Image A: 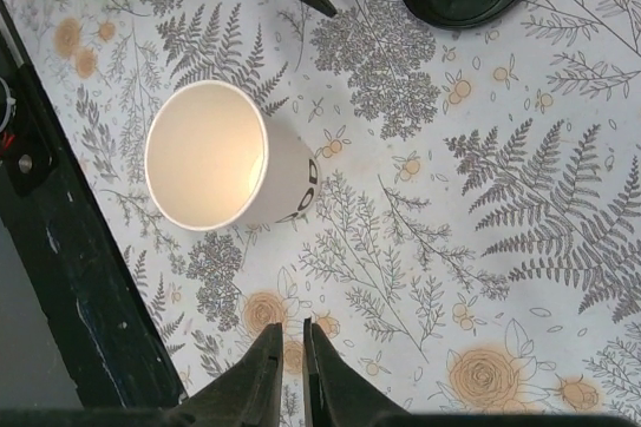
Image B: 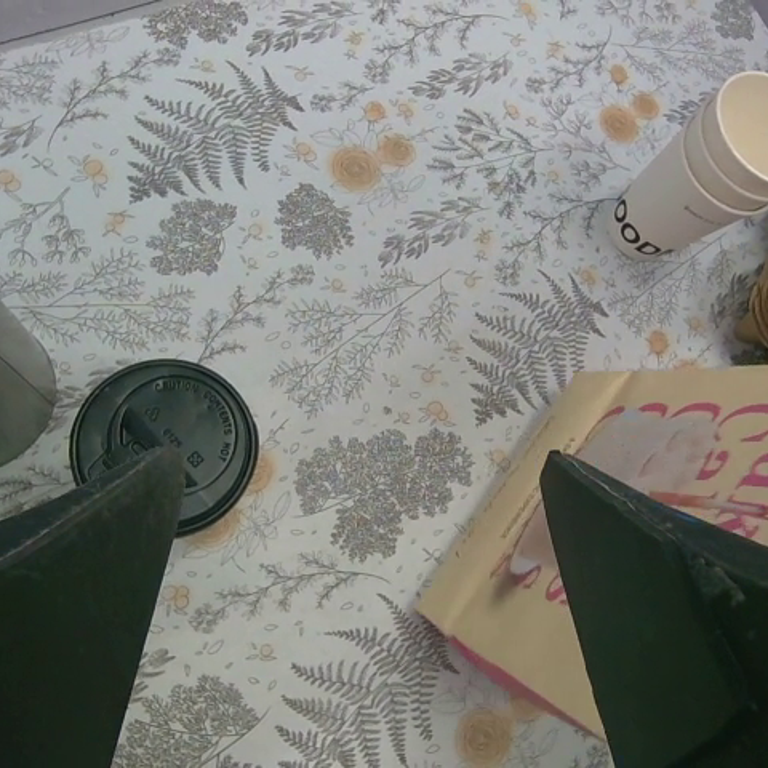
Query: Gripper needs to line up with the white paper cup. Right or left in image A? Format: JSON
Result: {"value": "left"}
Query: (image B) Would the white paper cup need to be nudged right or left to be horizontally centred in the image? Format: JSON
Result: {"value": "left"}
